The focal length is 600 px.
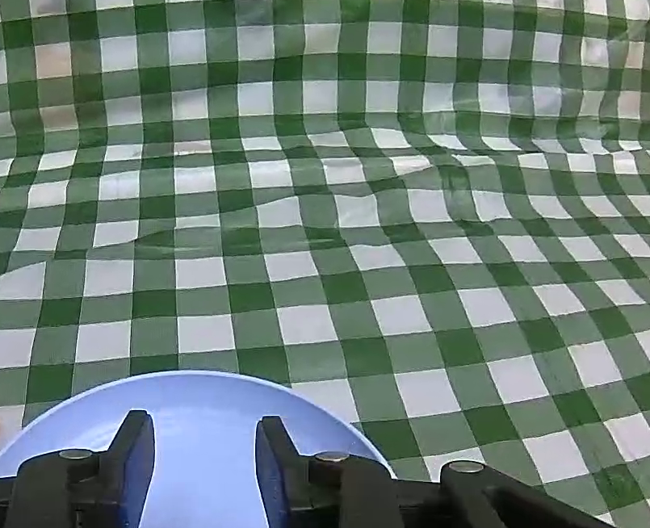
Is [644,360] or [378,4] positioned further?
[378,4]

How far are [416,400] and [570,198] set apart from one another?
0.302 metres

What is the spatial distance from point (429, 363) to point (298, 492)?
27.6cm

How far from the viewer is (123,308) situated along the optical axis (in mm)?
372

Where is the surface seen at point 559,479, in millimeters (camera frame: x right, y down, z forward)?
(134, 115, 303)

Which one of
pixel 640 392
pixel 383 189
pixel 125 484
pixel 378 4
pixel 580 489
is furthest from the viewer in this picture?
pixel 378 4

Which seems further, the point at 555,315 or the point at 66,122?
the point at 66,122

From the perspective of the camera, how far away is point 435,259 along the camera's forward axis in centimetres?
43.9

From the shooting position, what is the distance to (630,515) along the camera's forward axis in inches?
11.11

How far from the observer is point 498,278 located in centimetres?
42.9

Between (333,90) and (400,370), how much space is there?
12.68 inches

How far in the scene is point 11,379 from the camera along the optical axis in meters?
0.318

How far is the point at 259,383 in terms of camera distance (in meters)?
0.304

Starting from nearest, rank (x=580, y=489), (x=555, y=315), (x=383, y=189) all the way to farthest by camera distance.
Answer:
(x=580, y=489), (x=555, y=315), (x=383, y=189)

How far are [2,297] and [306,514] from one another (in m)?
0.348

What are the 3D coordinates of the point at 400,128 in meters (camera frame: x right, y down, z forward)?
(0.078, -0.135, 0.597)

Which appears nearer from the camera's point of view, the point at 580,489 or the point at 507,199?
the point at 580,489

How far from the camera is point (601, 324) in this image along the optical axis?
0.396m

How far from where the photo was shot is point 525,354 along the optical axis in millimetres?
375

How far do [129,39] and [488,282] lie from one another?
373 mm

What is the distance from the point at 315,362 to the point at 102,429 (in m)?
0.129

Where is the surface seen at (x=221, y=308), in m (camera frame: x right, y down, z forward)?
(-0.066, 0.029, 0.381)

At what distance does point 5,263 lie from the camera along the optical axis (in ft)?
1.301
